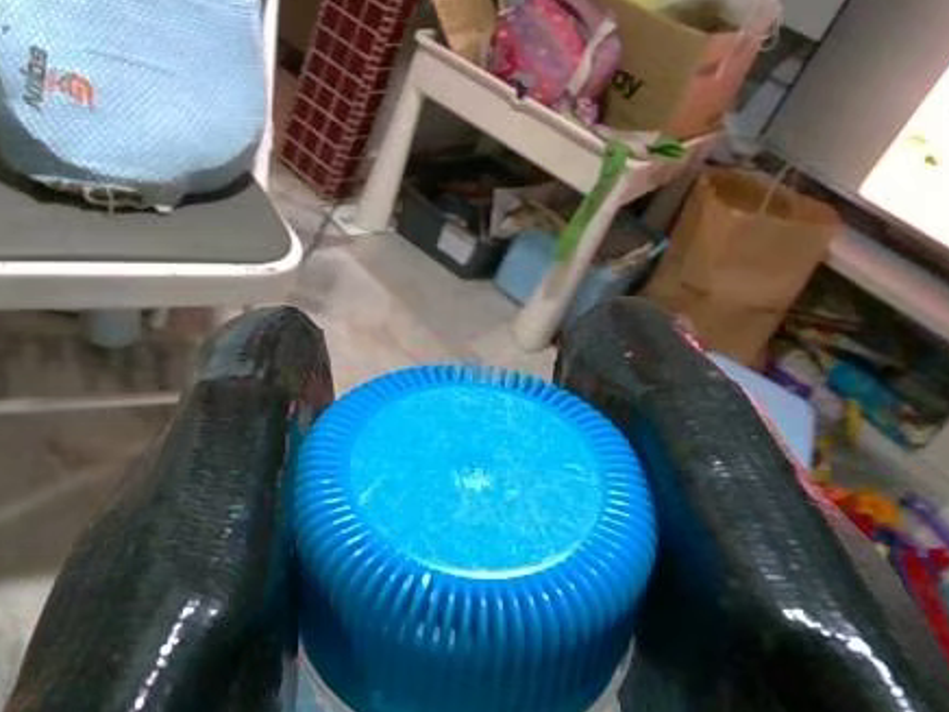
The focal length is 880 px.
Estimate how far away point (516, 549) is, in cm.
6.4
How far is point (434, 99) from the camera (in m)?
1.650
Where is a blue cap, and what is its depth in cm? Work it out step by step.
Position in the image: (477, 536)
Edges: (299, 558), (654, 558)
Span in the image = 654 − 299 = 355 px
Actual span ≈ 2.7 cm
Distance from the camera = focal length × actual span / span in the image = 880 × 2.7 / 355 = 6.7 cm
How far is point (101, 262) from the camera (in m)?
0.789
